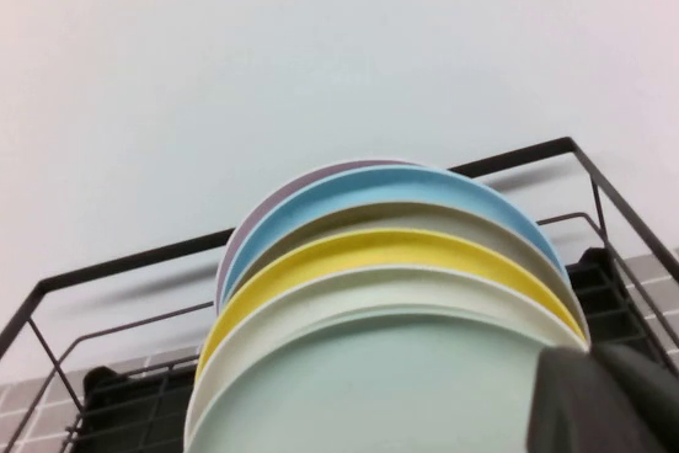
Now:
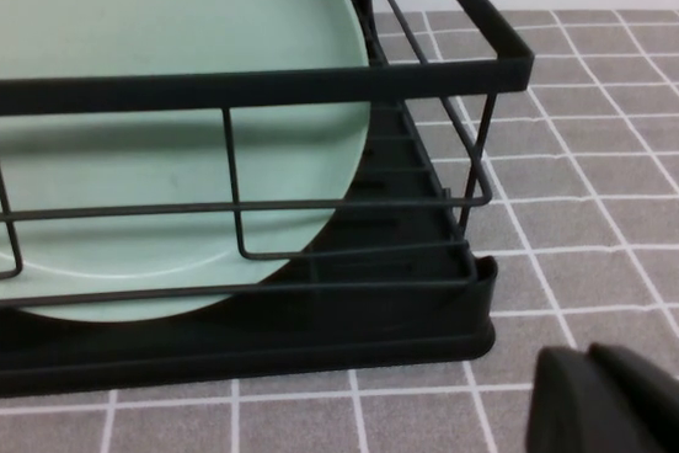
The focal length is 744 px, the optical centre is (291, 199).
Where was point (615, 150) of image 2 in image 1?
out of view
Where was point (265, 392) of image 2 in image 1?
out of view
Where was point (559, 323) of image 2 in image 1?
out of view
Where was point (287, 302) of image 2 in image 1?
out of view
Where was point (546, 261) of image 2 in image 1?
out of view
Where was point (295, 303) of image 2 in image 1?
out of view
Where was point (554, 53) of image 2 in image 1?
out of view
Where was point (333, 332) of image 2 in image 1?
out of view
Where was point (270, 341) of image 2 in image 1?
out of view
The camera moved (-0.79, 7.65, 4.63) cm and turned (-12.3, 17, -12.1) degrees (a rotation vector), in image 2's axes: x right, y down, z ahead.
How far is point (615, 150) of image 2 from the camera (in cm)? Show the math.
Match in image 1: out of view, so can't triangulate
Depth ≈ 44.6 cm
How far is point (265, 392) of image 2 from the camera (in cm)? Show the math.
Match in image 1: out of view, so can't triangulate
Depth ≈ 30.5 cm
